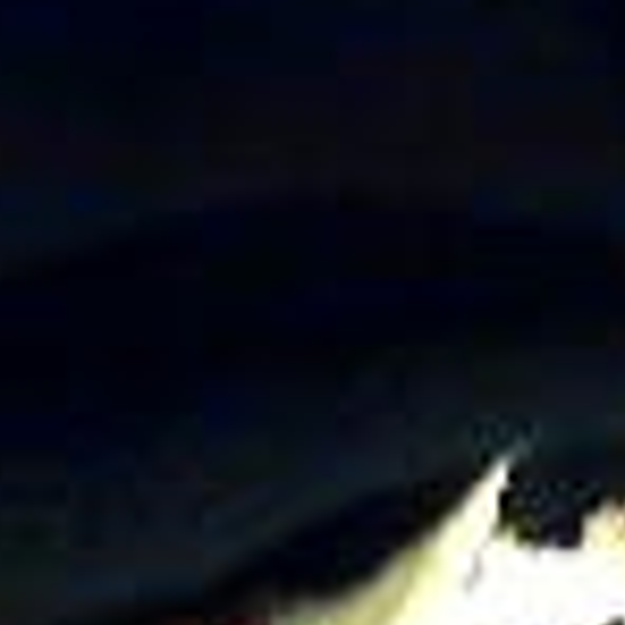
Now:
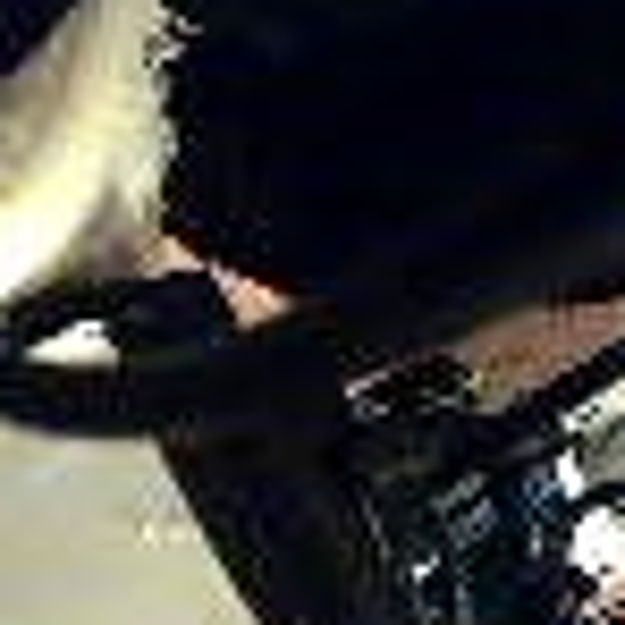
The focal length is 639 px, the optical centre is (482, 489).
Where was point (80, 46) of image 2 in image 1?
moved
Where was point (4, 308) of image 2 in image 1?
moved
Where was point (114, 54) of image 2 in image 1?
moved
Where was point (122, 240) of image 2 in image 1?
moved
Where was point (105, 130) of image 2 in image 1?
moved
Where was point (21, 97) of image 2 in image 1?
moved
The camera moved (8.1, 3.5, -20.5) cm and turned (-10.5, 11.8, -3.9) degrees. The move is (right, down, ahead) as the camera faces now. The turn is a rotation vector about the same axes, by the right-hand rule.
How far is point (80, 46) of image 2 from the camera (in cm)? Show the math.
In image 1: it moved, so can't triangulate
Estimated depth: about 7.7 cm
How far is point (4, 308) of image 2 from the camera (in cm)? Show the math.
In image 1: it moved, so can't triangulate
Estimated depth: about 8.8 cm
